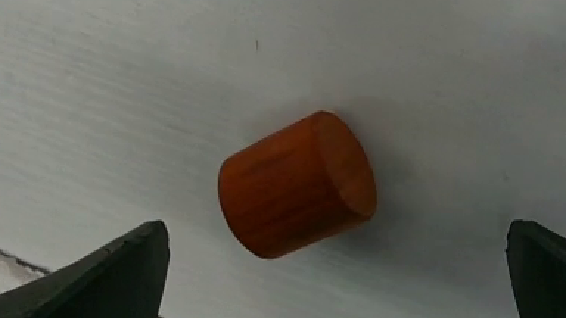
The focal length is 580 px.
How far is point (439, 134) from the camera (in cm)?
14.2
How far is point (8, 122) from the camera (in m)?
0.160
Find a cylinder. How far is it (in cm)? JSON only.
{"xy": [299, 187], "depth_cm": 12.5}
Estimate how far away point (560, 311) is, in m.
0.114
